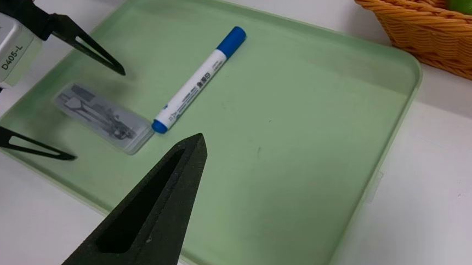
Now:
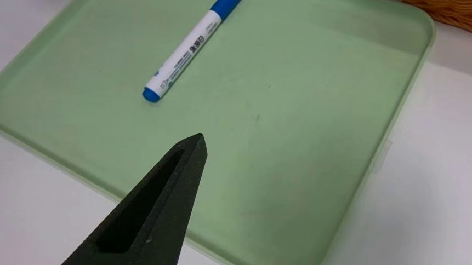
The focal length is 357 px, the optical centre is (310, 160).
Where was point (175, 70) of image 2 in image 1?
[183, 104]
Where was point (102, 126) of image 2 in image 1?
[112, 155]
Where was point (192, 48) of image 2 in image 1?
[199, 84]
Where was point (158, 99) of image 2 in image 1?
[166, 130]
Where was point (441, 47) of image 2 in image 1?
[427, 88]
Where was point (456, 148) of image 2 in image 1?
[442, 180]
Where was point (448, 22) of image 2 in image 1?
[434, 65]
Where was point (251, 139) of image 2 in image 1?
[253, 169]
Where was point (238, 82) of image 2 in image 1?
[241, 116]
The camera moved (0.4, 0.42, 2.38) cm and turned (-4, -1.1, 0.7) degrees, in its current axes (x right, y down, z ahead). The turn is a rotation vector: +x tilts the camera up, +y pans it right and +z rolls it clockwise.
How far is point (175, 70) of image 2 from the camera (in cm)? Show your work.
Match in image 1: (183, 104)
Lens distortion: small
With the camera's turn undone = (183, 104) rotated by (4, 1.1, -0.7) degrees = (188, 80)
Shift in x = 188 − 175 = 13 px
Pixels from centre = 188 − 310 = -122 px
Depth = (focal length × move right − pixels from centre × move ahead) ÷ shift = (357 × 0.4 − (-122) × 2.38) ÷ 13 = (142.8 − (-290.36)) ÷ 13 = 433.16 ÷ 13 = 33.3 cm
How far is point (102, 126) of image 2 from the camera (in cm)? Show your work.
Match in image 1: (112, 155)
Lens distortion: small
With the camera's turn undone = (112, 155) rotated by (4, 1.1, -0.7) degrees = (120, 133)
Shift in x = 120 − 102 = 18 px
Pixels from centre = 120 − 310 = -190 px
Depth = (focal length × move right − pixels from centre × move ahead) ÷ shift = (357 × 0.4 − (-190) × 2.38) ÷ 18 = (142.8 − (-452.2)) ÷ 18 = 595 ÷ 18 = 33.1 cm
